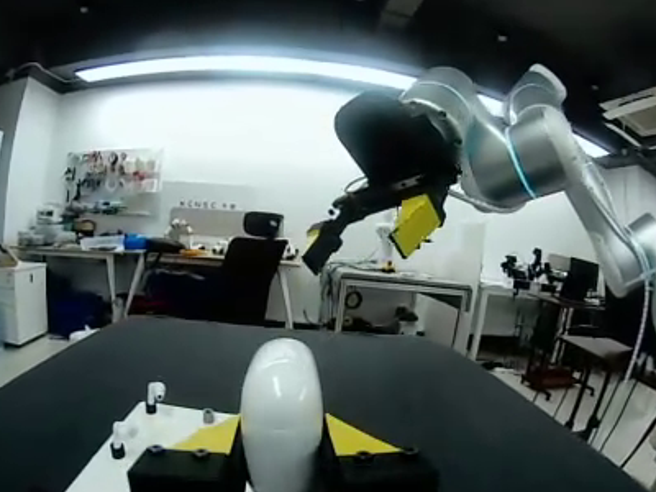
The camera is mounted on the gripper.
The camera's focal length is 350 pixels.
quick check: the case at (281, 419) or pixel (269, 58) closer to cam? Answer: the case at (281, 419)
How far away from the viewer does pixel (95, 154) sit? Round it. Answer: 9 ft
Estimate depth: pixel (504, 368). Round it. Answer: 9 ft
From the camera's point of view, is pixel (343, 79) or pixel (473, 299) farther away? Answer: pixel (343, 79)
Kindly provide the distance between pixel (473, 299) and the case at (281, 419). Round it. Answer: 9 ft
